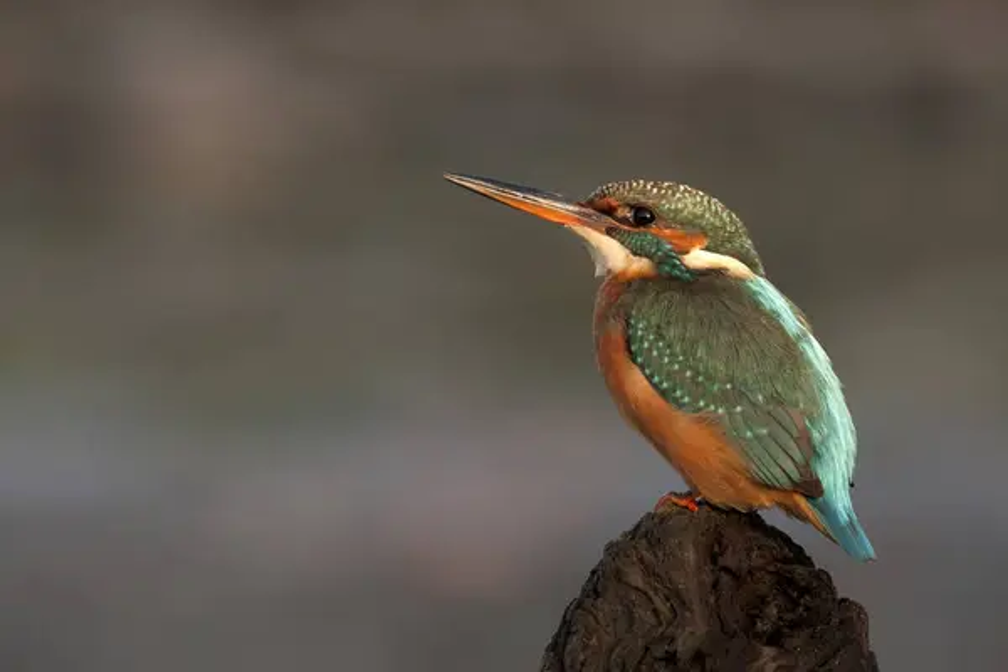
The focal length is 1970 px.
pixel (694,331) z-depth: 51.3 cm
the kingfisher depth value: 51.1 cm
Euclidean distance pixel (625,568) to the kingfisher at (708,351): 7.6 cm
